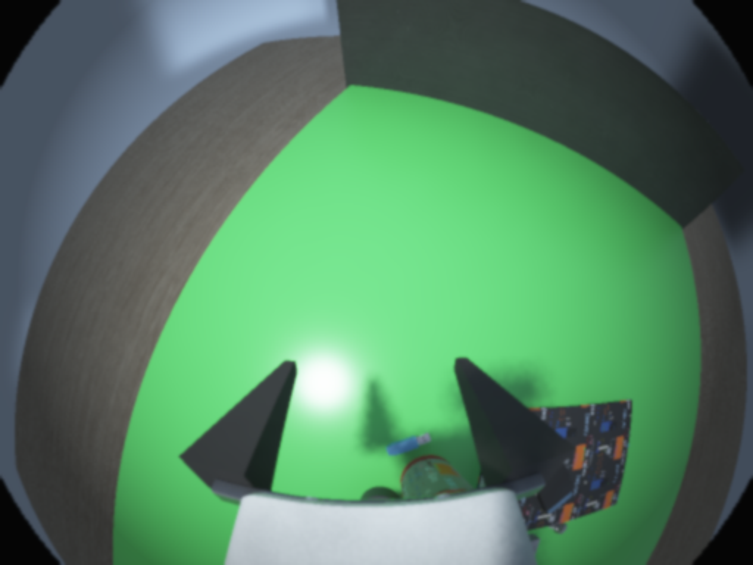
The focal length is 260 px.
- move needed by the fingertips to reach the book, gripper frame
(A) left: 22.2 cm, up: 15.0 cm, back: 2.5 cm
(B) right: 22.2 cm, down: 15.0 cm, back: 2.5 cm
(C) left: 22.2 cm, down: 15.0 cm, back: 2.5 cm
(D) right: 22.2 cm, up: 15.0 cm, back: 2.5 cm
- B
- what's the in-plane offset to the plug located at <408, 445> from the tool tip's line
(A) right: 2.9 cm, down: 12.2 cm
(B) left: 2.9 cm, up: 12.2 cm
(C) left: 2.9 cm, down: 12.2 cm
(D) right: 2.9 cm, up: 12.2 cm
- A
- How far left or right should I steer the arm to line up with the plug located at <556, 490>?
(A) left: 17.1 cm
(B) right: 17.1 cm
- B
